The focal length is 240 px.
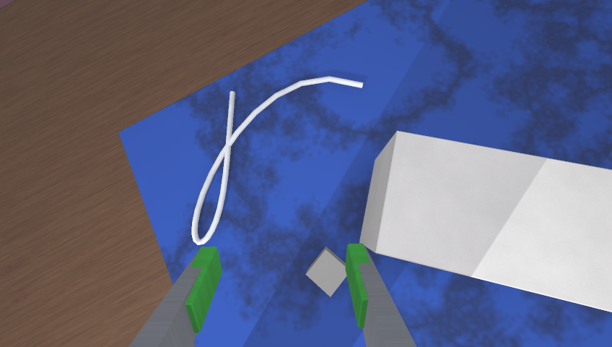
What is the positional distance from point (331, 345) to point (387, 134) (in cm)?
24.2

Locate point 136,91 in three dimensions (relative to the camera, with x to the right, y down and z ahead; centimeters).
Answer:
(-86.9, -42.1, 123.2)

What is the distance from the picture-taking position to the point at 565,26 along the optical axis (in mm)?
299

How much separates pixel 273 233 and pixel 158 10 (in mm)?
1620

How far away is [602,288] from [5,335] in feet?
6.10

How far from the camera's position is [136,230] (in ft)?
3.56

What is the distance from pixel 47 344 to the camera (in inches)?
40.25

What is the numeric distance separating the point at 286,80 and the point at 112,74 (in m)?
1.43

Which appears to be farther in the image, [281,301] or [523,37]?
[523,37]

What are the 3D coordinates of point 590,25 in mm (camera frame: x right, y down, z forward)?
(351, -182, 296)

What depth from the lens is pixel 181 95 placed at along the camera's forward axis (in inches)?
47.37

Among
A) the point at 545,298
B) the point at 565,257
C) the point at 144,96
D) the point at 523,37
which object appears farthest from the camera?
the point at 144,96

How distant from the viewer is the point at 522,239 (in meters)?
0.17

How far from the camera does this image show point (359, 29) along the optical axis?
0.33m

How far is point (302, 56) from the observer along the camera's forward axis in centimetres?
32.5

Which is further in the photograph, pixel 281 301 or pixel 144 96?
pixel 144 96

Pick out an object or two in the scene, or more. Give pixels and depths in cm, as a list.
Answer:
- block [327, 271]: 23.8 cm
- box [494, 216]: 17.4 cm

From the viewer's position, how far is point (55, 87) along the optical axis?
1283 millimetres
